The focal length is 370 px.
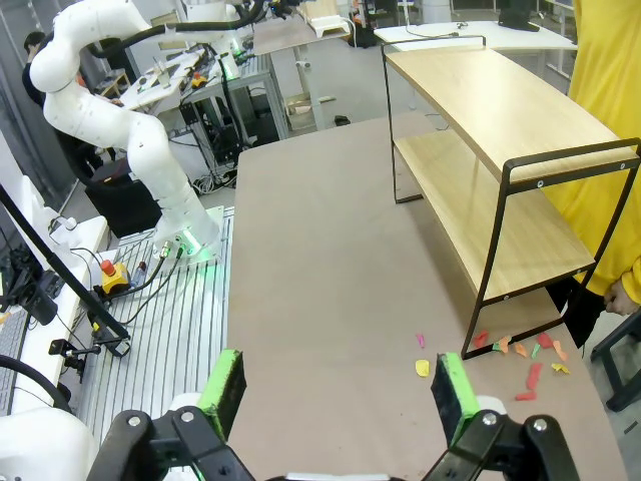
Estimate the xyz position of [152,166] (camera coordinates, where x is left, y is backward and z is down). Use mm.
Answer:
(365, -772, -193)

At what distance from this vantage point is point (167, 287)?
95.0cm

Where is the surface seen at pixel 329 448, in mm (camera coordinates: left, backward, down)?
(-25, -485, 289)

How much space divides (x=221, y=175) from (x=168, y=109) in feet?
2.013

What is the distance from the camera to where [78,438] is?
0.335 m

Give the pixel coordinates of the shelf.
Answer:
[501, 129]

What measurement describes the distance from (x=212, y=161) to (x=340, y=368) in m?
2.082

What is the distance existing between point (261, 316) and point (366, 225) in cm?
28.7

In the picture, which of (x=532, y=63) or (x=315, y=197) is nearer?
(x=315, y=197)

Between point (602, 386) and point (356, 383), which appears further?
point (602, 386)

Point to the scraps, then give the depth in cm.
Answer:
[534,376], 43.9 cm

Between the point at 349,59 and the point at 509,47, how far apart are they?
2.056 metres

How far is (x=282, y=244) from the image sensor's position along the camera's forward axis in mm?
824

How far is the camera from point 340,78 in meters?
3.059

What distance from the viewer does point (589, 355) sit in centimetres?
108.3

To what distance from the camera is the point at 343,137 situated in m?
1.046

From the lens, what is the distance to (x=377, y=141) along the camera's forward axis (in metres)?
0.966

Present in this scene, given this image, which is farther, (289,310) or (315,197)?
(315,197)

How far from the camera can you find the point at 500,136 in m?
0.305
